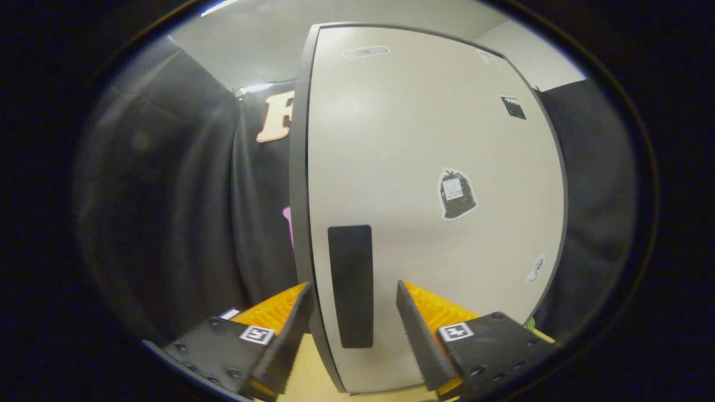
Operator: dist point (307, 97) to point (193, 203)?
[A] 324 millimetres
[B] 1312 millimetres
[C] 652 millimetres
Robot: [C] 652 millimetres
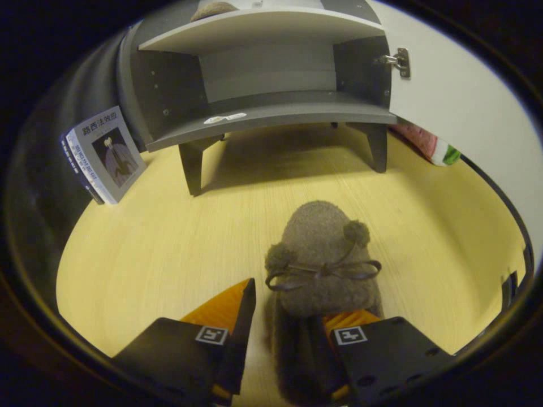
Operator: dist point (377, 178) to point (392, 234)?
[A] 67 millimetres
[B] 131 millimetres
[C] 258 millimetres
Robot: [B] 131 millimetres
